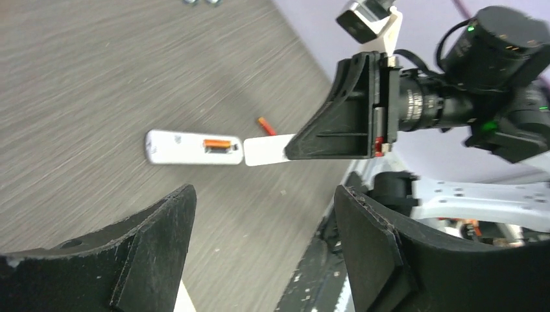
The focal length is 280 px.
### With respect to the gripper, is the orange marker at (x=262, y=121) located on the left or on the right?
left

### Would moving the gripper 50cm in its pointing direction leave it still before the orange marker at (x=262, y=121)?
no

